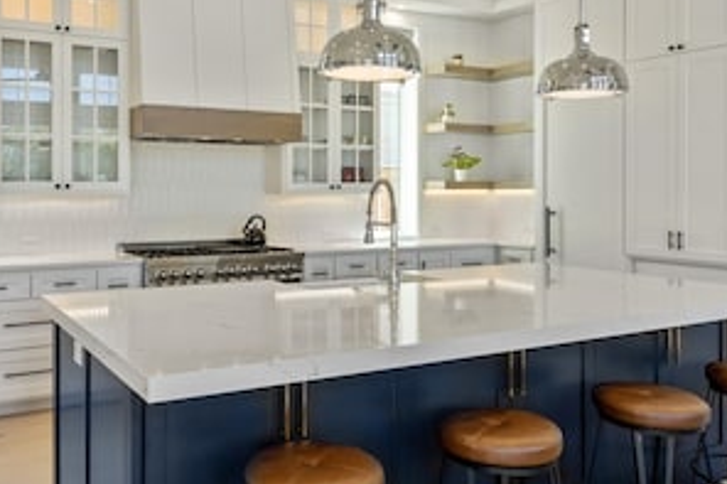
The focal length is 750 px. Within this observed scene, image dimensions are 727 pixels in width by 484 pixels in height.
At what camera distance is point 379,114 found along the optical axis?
5.91 meters

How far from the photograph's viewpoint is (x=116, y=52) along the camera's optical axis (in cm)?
459

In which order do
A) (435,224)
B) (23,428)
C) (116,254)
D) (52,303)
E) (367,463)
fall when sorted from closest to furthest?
(367,463) < (52,303) < (23,428) < (116,254) < (435,224)

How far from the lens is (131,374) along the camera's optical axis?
1.72 meters

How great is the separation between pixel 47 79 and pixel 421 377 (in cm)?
313

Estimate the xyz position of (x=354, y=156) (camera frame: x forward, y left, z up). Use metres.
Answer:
(5.79, 0.09, 0.67)

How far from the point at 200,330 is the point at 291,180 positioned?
11.1ft

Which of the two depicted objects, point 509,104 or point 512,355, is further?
point 509,104

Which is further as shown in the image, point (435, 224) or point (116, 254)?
point (435, 224)

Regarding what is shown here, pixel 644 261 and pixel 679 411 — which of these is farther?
pixel 644 261

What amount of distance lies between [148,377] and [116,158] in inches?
131

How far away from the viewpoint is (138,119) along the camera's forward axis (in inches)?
179

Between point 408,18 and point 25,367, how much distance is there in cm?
409

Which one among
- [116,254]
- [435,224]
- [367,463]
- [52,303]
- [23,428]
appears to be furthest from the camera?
[435,224]

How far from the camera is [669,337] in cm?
329

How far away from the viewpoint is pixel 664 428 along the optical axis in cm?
259

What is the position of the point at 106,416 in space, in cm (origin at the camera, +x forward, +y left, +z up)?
(224, 79, -53)

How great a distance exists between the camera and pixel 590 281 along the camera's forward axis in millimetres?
3391

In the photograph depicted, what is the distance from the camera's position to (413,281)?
10.7 ft

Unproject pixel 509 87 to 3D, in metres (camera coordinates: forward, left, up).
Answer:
(6.67, -1.24, 1.36)

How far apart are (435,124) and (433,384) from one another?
4.04 m

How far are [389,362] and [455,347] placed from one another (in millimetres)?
215

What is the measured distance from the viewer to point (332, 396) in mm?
2360
